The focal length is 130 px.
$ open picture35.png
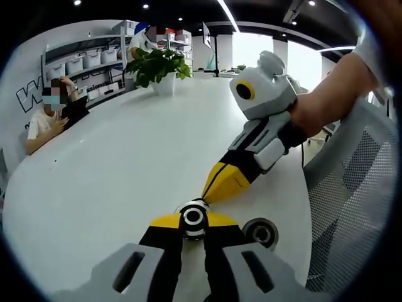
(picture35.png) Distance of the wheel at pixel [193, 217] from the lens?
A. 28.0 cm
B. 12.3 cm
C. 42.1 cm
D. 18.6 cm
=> B
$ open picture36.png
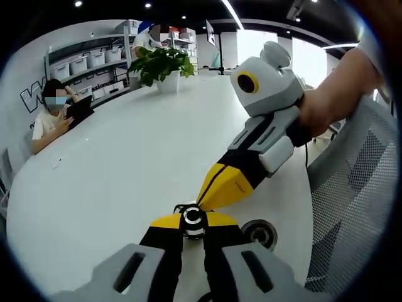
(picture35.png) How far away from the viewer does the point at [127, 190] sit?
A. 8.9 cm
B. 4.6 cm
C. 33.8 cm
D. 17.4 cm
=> D
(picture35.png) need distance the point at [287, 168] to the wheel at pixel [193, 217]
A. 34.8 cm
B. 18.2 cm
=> B
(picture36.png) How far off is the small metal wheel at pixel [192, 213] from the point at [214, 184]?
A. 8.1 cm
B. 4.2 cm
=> B
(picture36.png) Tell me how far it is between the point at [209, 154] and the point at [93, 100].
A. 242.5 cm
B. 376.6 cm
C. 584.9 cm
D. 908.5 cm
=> A
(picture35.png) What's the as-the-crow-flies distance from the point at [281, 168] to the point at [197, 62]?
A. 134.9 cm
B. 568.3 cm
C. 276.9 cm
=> B
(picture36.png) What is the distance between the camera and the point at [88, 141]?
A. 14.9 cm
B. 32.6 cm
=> B
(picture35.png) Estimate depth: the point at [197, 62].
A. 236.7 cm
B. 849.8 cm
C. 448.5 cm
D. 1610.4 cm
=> C
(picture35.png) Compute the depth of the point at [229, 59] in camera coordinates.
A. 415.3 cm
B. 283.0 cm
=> A
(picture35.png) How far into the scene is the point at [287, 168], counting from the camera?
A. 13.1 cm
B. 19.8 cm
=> B
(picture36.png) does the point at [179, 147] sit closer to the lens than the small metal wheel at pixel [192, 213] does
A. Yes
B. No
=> B
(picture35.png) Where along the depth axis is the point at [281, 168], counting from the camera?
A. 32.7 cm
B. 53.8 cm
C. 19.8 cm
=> C
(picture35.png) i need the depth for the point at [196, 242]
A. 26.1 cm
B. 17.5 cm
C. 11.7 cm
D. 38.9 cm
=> C
